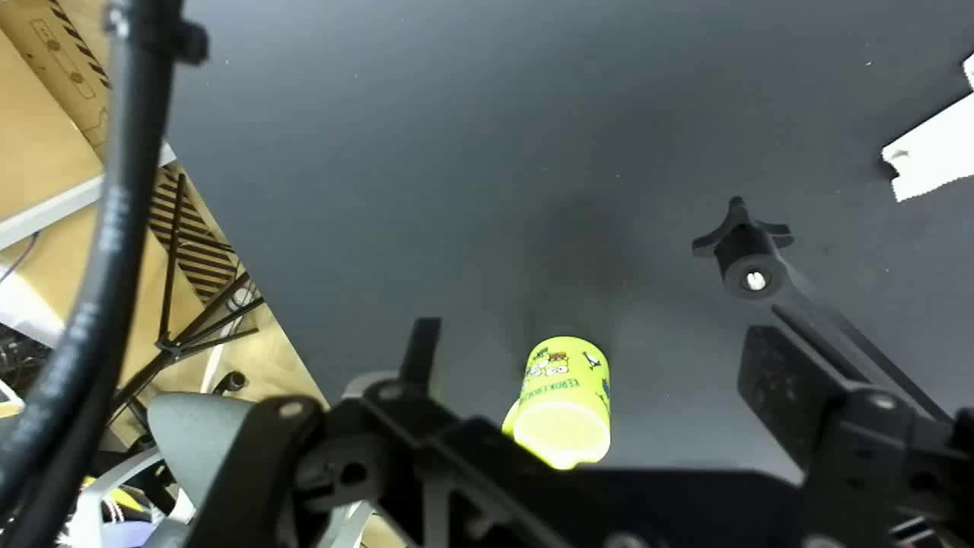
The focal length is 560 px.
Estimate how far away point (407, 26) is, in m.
0.441
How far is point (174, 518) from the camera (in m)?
1.588
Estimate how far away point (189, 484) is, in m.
1.474
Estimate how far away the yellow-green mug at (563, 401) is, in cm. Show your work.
True size ≈ 8.7 cm
Endpoints: (522, 385), (609, 419)
Size in pixels = √((609 - 522)² + (419 - 385)²) = 93 px
Distance = focal length · true size / size in pixels = 560 · 8.7 / 93 = 52.4 cm
